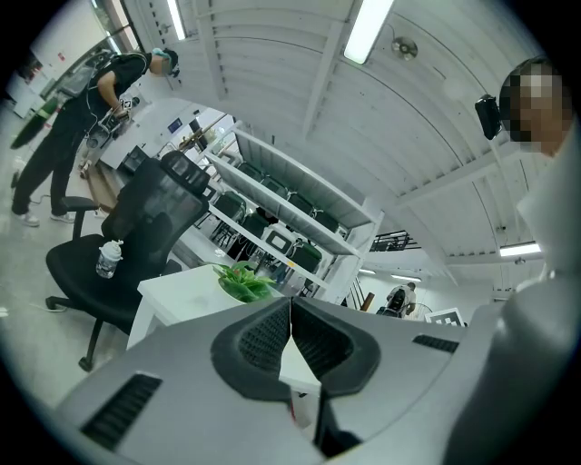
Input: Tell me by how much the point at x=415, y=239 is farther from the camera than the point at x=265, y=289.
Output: About 1.85 m further away.
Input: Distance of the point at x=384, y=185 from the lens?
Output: Close to 2.14 m.
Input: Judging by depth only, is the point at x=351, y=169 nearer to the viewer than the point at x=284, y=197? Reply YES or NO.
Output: NO
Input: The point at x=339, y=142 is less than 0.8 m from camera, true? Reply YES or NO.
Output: NO
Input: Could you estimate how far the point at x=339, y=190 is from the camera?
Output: Maybe 1.38 m.
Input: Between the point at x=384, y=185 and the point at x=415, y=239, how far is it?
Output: About 1.27 m, straight-line.
